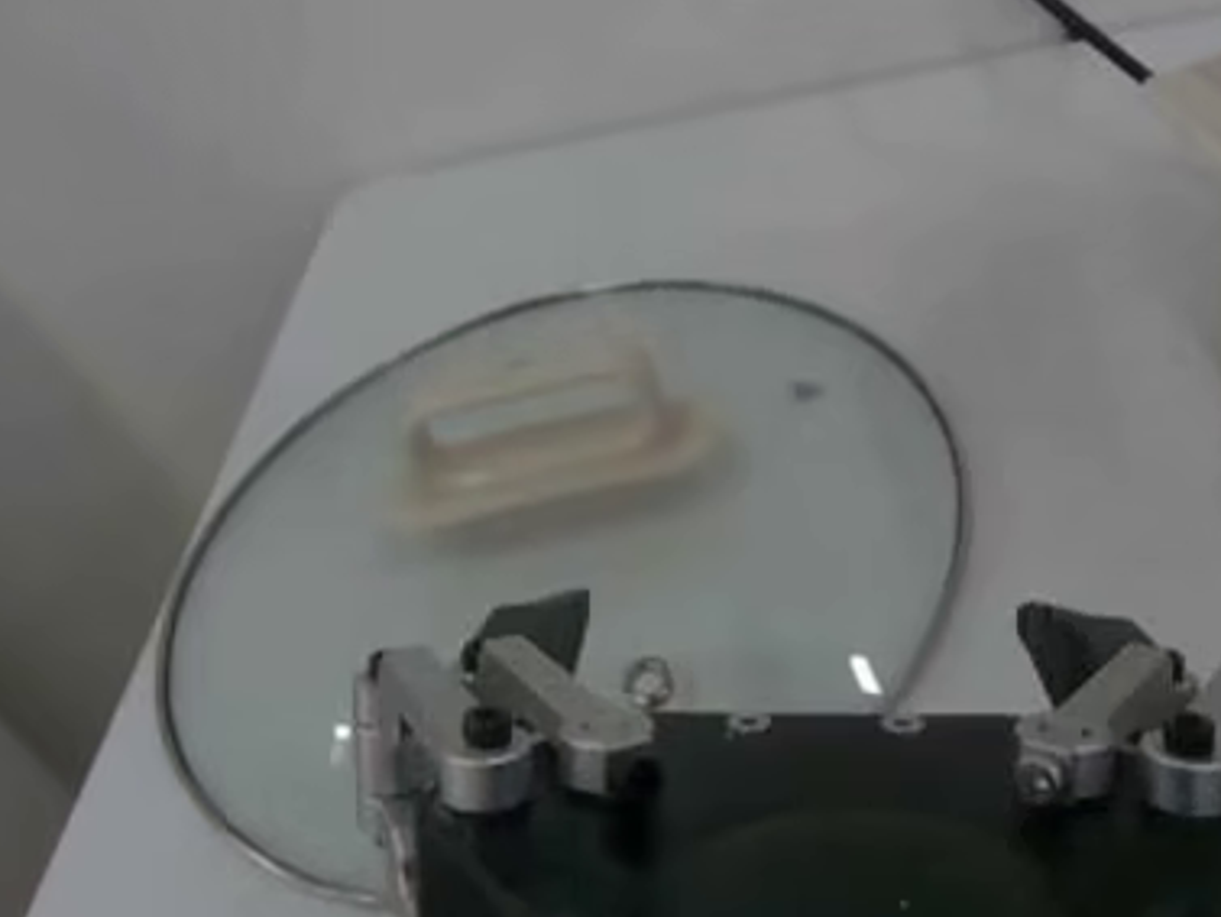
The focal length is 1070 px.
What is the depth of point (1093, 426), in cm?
38.5
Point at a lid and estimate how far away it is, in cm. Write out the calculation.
Pixel: (662, 445)
Opposite edges: (161, 708), (940, 417)
Size in the image = √((940 - 161)² + (708 - 417)²) = 832 px
Actual size ≈ 28.0 cm
Distance from the camera = focal length · actual size / size in the image = 1070 · 28.0 / 832 = 36.0 cm
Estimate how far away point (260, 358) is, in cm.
69.2
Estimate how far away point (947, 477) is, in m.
0.371
